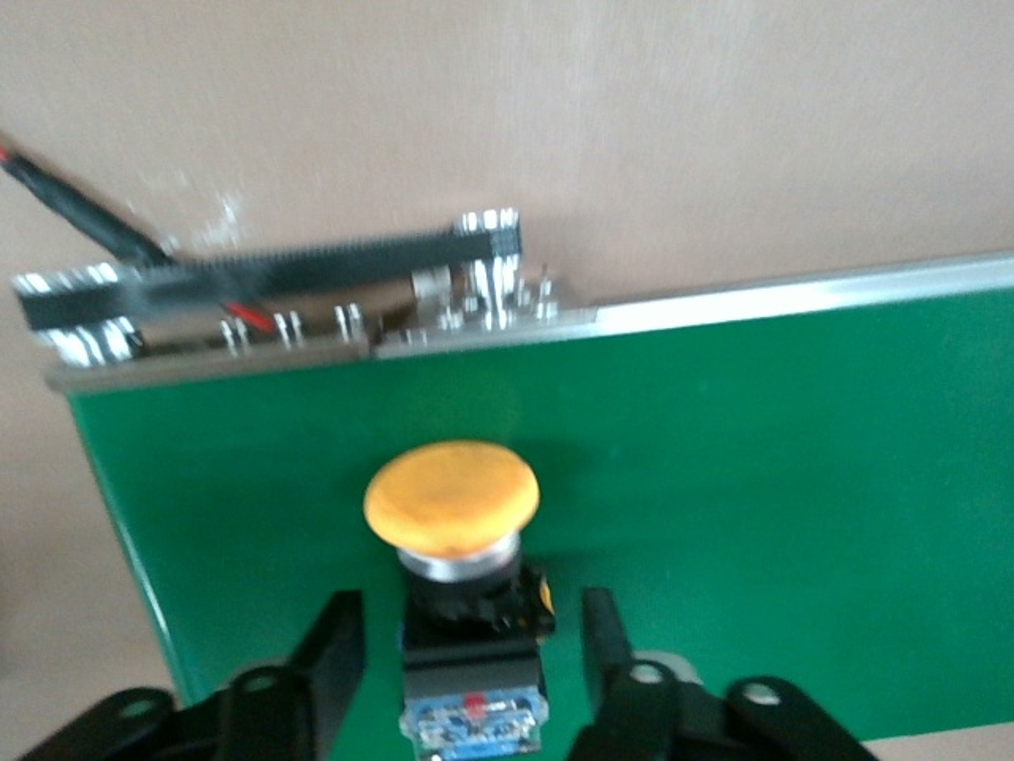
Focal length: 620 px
**Tell me how wide the yellow-capped button is.**
Approximately 4.2 cm

